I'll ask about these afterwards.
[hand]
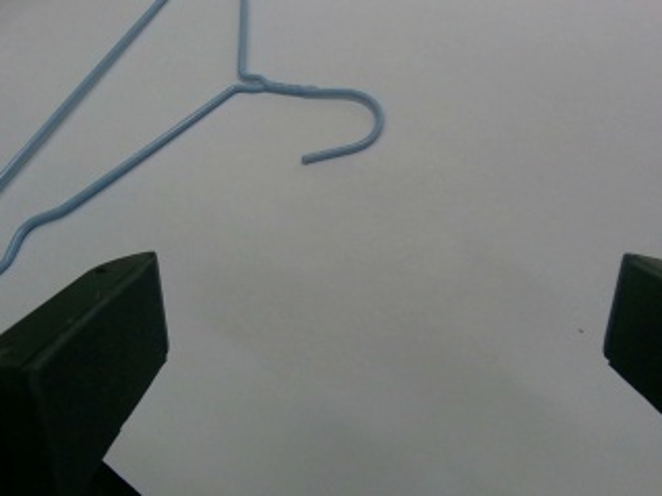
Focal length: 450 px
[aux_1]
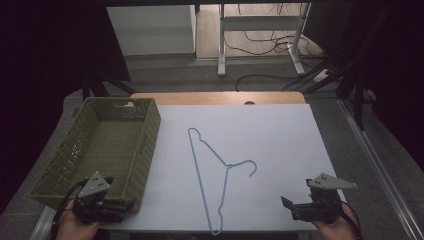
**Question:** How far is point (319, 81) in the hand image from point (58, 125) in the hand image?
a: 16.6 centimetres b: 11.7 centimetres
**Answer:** a

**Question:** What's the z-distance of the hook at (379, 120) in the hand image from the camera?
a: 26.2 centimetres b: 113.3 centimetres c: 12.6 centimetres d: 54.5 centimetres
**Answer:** a

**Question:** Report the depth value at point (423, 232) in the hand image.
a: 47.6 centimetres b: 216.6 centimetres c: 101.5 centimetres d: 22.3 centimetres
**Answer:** d

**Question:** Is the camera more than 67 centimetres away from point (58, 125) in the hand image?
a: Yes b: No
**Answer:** b

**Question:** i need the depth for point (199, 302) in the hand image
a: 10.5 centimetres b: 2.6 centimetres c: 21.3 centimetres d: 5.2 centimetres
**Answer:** c

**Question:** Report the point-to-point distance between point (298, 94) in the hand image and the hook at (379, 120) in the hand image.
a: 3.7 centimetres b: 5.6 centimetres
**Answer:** b

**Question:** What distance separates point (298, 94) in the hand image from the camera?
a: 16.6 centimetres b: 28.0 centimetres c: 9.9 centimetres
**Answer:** b

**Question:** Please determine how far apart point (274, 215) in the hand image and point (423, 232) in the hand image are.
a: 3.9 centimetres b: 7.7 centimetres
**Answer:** b

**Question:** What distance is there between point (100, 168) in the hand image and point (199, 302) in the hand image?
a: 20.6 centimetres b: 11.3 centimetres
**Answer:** b

